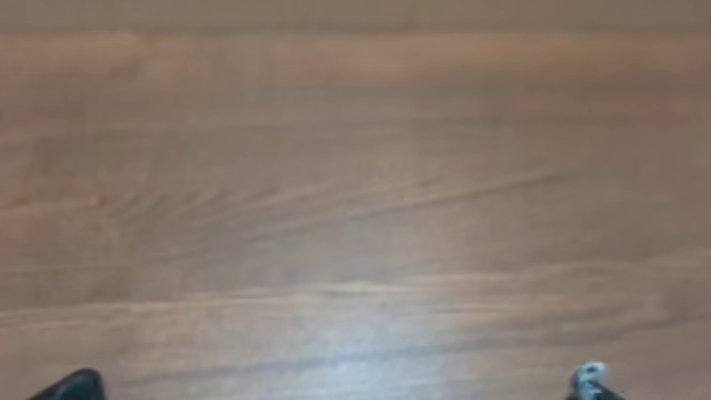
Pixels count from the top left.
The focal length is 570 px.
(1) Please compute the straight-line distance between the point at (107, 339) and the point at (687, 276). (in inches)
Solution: 24.4
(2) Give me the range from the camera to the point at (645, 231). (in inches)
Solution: 26.4
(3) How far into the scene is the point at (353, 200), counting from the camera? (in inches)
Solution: 25.1
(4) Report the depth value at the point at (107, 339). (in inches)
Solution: 20.4
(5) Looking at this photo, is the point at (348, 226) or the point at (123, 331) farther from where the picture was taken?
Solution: point at (348, 226)
